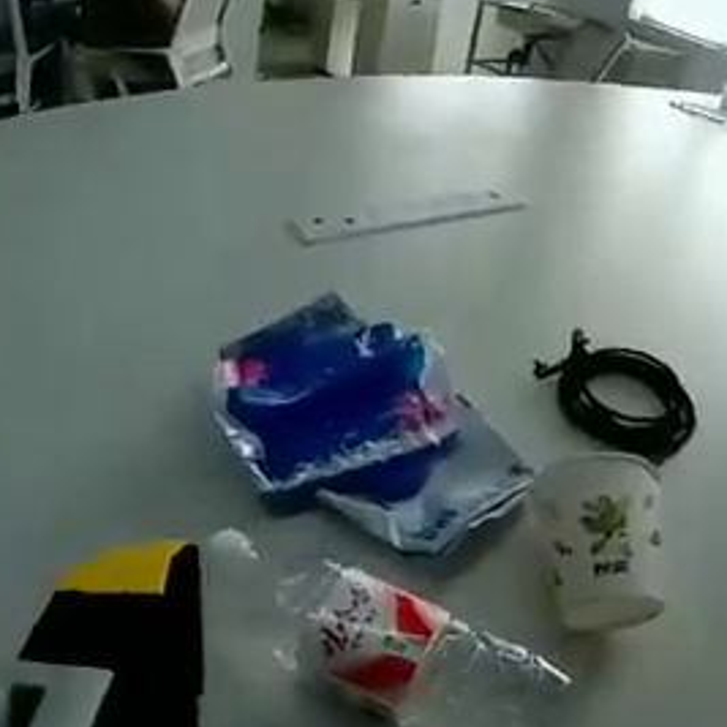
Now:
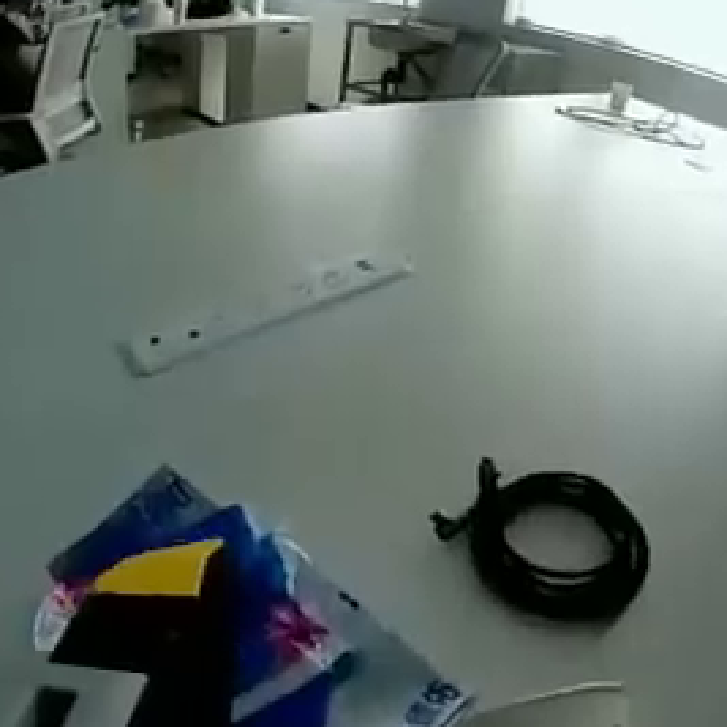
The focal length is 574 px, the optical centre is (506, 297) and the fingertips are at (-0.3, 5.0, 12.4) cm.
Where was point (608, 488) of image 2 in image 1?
[670, 370]
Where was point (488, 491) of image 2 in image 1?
[578, 351]
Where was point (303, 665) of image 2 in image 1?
[419, 435]
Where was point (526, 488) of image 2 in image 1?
[608, 358]
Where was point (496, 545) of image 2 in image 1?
[579, 390]
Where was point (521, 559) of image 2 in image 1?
[597, 402]
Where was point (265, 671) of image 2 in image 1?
[390, 432]
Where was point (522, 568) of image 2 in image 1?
[597, 408]
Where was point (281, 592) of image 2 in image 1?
[414, 380]
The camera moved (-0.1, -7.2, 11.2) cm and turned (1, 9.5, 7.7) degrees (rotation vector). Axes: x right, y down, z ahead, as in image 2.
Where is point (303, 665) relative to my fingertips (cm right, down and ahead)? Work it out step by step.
Same point in image 1: (419, 435)
Lens distortion: too large to triangulate
Estimated depth ≈ 21.3 cm
Right of the camera ≈ -9.4 cm
Down from the camera ≈ 17.0 cm
Offset = (right, down, depth) - fingertips = (-9.4, 17.0, 21.3) - (-0.3, 5.0, 12.4) = (-9.1, 12.0, 8.9) cm
Between the fingers? no
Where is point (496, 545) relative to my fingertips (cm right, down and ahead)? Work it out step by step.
Same point in image 1: (579, 390)
Lens distortion: too large to triangulate
Estimated depth ≈ 30.6 cm
Right of the camera ≈ -0.5 cm
Down from the camera ≈ 14.2 cm
Offset = (right, down, depth) - fingertips = (-0.5, 14.2, 30.6) - (-0.3, 5.0, 12.4) = (-0.2, 9.2, 18.2) cm
Between the fingers? no
